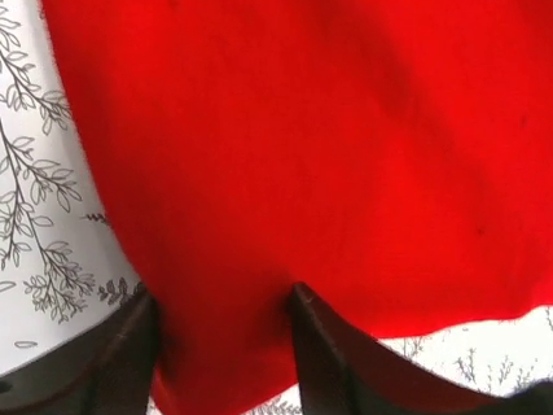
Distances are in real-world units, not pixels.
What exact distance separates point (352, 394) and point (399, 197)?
9.6 centimetres

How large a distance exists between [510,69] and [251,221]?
0.329 ft

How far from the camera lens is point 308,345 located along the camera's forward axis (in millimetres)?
120

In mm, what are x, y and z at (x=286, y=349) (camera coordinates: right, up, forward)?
(3, -42, 152)

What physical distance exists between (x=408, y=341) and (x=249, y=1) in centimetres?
13.6

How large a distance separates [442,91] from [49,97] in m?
0.114

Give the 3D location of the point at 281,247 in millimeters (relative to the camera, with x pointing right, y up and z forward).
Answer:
(1, -12, 149)

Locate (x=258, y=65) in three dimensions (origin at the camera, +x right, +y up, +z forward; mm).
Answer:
(-5, 38, 138)

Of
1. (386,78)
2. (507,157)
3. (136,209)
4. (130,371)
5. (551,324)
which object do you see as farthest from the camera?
(551,324)

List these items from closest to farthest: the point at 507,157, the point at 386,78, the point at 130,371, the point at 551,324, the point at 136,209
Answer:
the point at 130,371
the point at 136,209
the point at 386,78
the point at 507,157
the point at 551,324

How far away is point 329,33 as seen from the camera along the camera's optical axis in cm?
14.2

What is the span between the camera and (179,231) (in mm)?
135

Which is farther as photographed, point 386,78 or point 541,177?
point 541,177

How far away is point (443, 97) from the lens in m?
0.163

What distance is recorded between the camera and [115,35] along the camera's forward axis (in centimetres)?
11.9

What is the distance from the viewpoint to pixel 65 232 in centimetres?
13.3

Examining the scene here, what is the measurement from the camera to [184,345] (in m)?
0.140

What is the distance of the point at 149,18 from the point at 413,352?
0.154 meters

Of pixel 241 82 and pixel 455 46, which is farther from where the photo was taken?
pixel 455 46

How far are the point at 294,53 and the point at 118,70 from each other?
0.048m

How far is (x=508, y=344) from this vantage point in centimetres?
22.4

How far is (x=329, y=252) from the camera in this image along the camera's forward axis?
157mm
